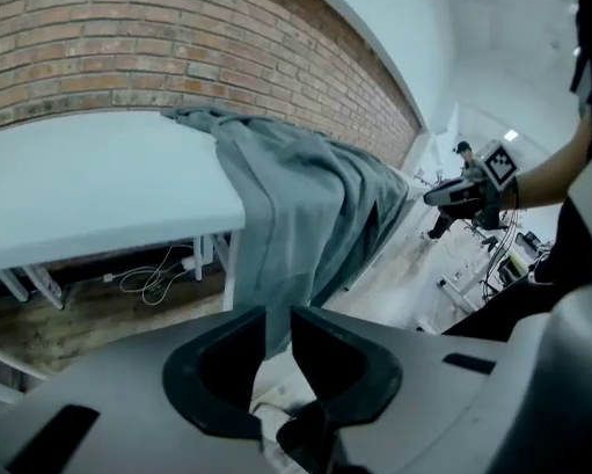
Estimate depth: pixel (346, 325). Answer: 8.0 centimeters
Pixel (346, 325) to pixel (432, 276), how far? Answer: 185.3 centimeters
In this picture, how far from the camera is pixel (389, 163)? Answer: 206.2 centimeters
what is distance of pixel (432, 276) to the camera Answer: 141.1 centimeters
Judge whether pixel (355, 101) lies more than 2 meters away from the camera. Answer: no
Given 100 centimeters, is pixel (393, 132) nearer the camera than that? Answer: no
